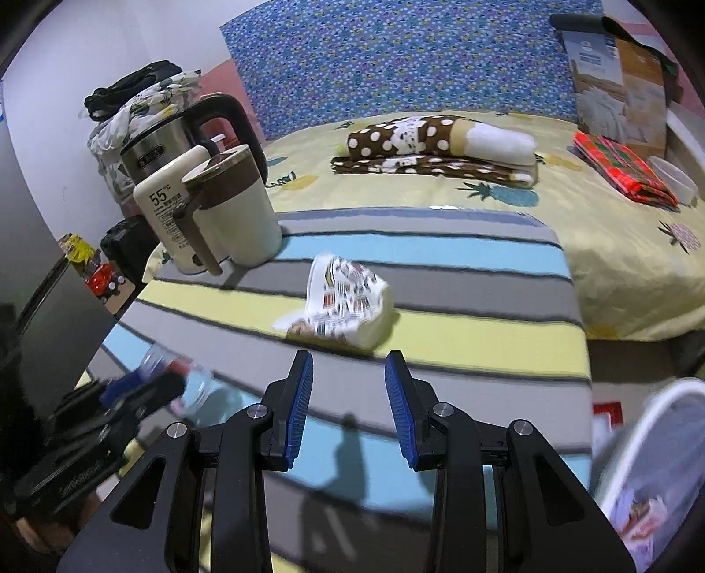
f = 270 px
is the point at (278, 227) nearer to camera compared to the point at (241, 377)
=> no
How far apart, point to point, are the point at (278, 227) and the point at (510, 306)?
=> roughly 27.4 cm
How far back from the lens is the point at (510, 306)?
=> roughly 18.9 cm
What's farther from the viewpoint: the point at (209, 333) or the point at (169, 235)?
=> the point at (169, 235)
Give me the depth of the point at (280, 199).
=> roughly 63.4 cm
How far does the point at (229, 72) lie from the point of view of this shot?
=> roughly 99.1 cm
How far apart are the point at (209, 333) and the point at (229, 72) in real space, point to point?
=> roughly 149.4 cm
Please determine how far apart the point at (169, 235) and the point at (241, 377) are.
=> roughly 23.4 cm
